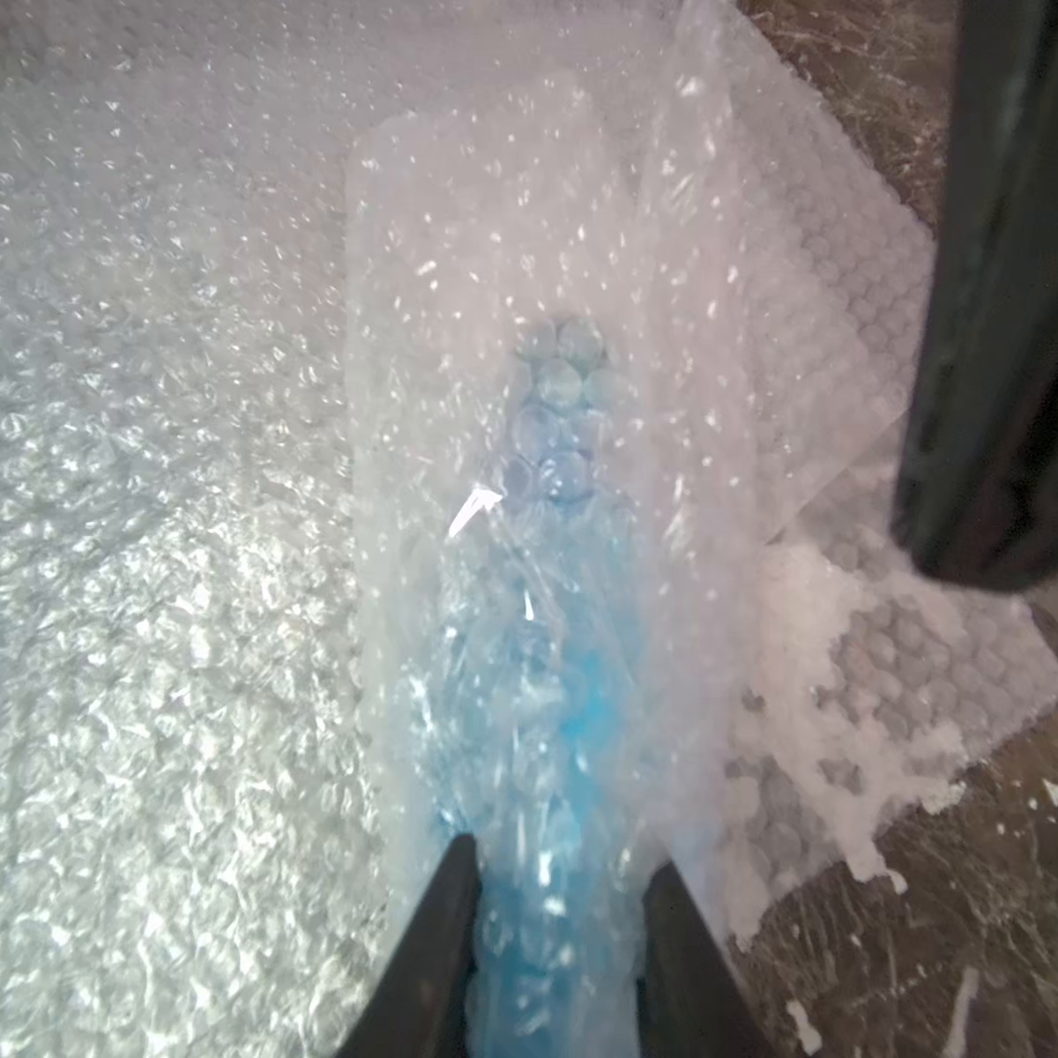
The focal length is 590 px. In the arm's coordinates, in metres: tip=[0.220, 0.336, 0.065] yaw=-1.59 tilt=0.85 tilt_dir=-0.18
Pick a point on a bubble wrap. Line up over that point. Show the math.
Bubble wrap: pixel (62, 548)
Where the gripper would land: (514, 835)
Offset right in the image ~ -0.118 m
Offset up in the image ~ 0.064 m
Image right, in the arm's axes = (cos(yaw), sin(yaw)) = (cos(-1.59), sin(-1.59)) = (-0.019, -1.000)
Image up, in the arm's axes = (-sin(yaw), cos(yaw)) = (1.000, -0.019)
Move = offset right * image right + offset up * image up = -0.118 * (-0.019, -1.000) + 0.064 * (1.000, -0.019) = (0.066, 0.117) m
New position = tip + move = (0.220, 0.336) + (0.066, 0.117) = (0.286, 0.453) m
Distance to move = sqrt(0.066**2 + 0.117**2) = 0.134 m
Lined up to begin with (within 0.02 m)? 0.134 >= 0.02, so no
